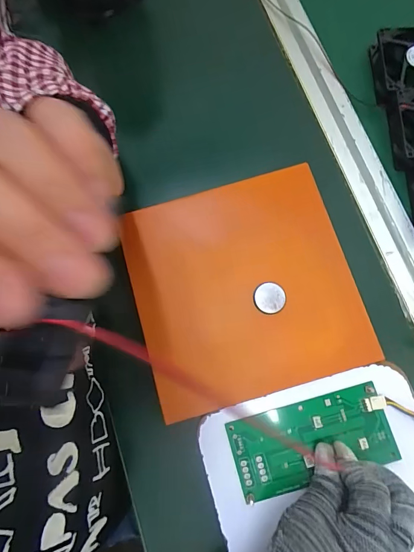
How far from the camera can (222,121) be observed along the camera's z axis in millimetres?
629

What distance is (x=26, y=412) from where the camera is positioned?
0.224m

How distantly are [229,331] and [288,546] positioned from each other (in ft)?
0.574

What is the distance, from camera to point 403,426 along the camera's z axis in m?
0.294

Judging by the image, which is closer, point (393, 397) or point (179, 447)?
point (393, 397)

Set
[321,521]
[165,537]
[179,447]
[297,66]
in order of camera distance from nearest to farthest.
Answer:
[321,521]
[297,66]
[165,537]
[179,447]

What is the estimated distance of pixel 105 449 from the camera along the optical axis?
0.894 ft

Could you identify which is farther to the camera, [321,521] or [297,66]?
[297,66]

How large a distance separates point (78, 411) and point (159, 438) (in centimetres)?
32.2

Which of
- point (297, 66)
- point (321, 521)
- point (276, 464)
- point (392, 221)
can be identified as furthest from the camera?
point (297, 66)

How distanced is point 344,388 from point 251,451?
98 mm

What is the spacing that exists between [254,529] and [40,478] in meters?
0.178

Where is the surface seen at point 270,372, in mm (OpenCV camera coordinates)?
(63, 95, 338)

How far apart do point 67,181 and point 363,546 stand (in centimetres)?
26.6

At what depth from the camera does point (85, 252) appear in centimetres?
11.4

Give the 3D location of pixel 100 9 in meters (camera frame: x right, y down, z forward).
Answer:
(-0.129, -0.322, 0.416)

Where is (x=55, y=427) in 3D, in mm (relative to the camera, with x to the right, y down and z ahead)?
(-103, 103, 234)

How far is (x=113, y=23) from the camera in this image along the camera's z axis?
42.3 cm

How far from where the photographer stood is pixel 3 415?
0.215 metres

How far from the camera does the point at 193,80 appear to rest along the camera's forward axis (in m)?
0.558

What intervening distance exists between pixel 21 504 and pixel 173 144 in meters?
0.630

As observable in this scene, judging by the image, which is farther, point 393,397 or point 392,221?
point 392,221

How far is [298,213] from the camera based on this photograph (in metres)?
0.350
